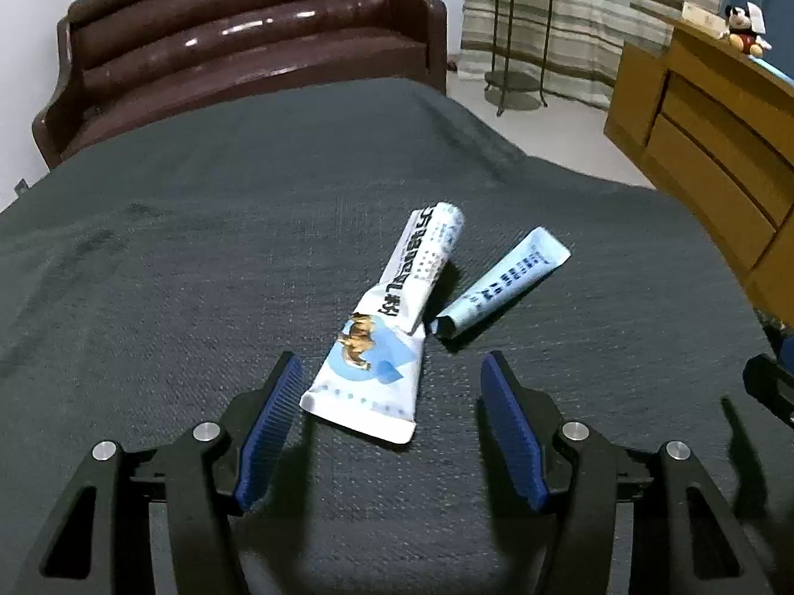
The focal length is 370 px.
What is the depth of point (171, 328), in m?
0.16
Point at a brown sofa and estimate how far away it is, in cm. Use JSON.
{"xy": [248, 41], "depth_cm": 143.3}
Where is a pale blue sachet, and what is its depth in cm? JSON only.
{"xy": [504, 282], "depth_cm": 15.3}
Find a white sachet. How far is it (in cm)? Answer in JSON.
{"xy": [386, 336], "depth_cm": 13.7}
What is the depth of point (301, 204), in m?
0.21
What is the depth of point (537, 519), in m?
0.10
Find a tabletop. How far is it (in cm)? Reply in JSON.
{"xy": [152, 253], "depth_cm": 19.1}
